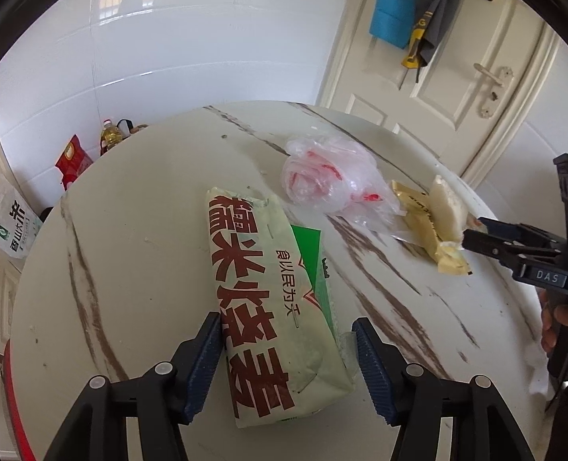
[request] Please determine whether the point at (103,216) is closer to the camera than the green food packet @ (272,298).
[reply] No
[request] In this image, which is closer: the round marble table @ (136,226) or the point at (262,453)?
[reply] The point at (262,453)
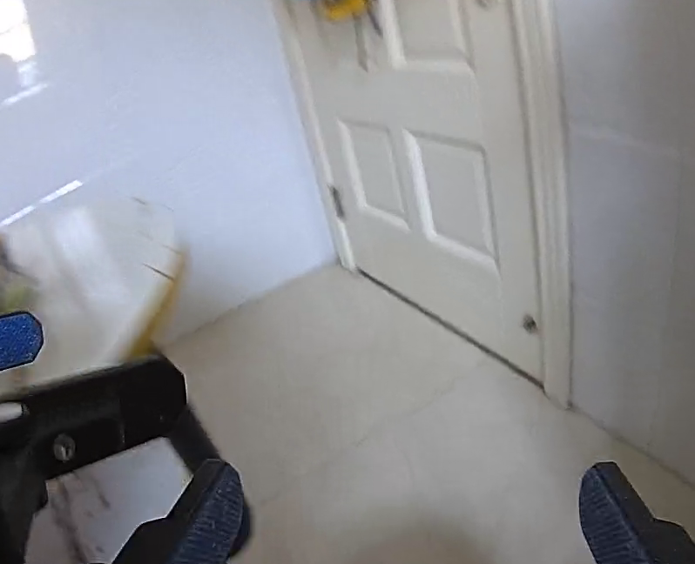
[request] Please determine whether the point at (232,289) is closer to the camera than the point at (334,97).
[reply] No
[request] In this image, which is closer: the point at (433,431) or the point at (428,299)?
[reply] The point at (433,431)
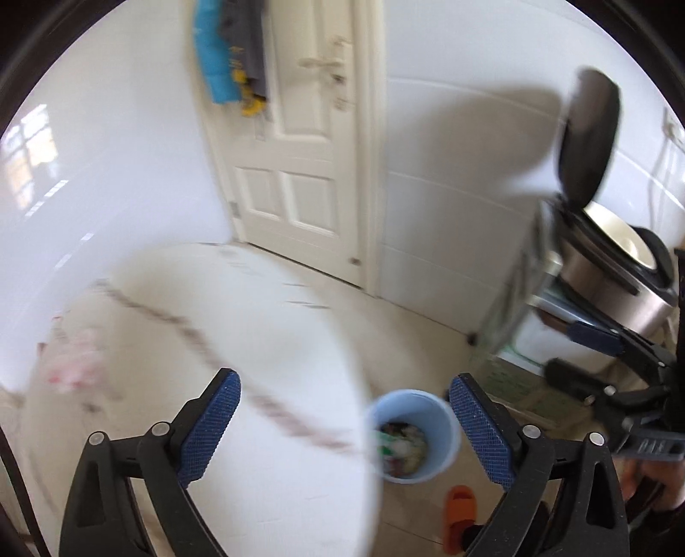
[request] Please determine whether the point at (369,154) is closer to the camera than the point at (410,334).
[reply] Yes
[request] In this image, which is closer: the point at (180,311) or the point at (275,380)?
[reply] The point at (275,380)
